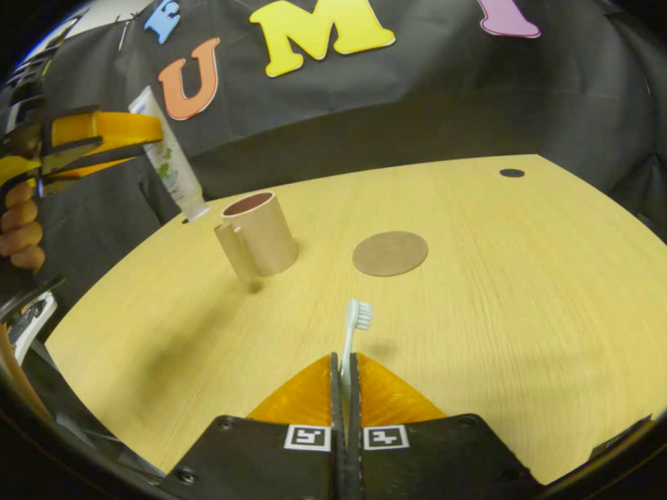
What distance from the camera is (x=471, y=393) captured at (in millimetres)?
136

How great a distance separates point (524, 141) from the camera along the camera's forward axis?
474 millimetres

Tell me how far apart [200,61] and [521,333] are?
1079 mm

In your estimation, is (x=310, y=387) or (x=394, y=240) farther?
(x=394, y=240)

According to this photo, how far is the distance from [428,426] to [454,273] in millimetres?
207

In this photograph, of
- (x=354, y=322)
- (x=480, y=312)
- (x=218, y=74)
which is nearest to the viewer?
(x=354, y=322)

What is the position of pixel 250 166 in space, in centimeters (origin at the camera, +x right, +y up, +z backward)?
(-26.2, 29.1, -75.2)

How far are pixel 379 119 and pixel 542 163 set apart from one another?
42.3cm

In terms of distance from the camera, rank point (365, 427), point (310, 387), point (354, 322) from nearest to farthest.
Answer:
1. point (365, 427)
2. point (310, 387)
3. point (354, 322)

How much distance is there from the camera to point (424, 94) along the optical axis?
0.49m

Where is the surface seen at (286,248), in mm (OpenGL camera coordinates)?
(-59, 2, -327)

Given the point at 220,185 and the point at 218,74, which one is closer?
the point at 218,74

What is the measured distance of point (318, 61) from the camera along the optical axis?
51.1 centimetres

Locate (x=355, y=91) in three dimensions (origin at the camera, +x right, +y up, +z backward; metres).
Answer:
(0.047, 0.441, -0.539)

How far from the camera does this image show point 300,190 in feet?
2.11

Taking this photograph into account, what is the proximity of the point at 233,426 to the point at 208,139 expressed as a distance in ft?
2.97

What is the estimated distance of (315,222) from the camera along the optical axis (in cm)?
43.9

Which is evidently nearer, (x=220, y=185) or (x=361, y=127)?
(x=361, y=127)

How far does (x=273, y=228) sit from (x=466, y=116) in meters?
0.54

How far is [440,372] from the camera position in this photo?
16.1 centimetres

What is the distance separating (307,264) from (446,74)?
0.56 metres

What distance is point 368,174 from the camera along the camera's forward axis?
24.88 inches

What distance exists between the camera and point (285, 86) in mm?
581
